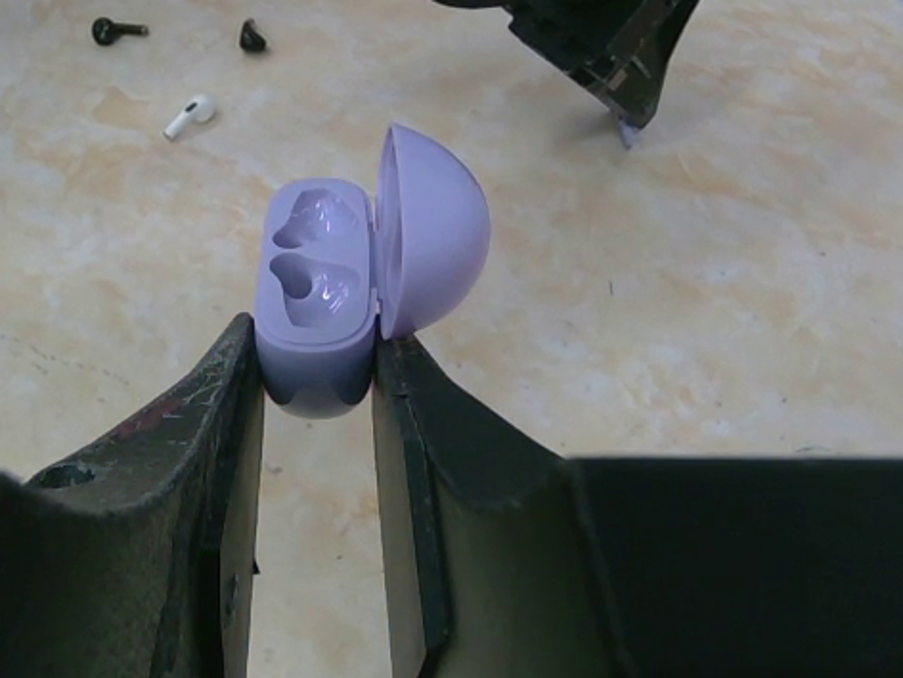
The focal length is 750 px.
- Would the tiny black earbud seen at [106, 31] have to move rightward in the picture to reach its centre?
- Yes
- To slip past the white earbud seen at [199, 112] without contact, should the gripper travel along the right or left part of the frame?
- Right
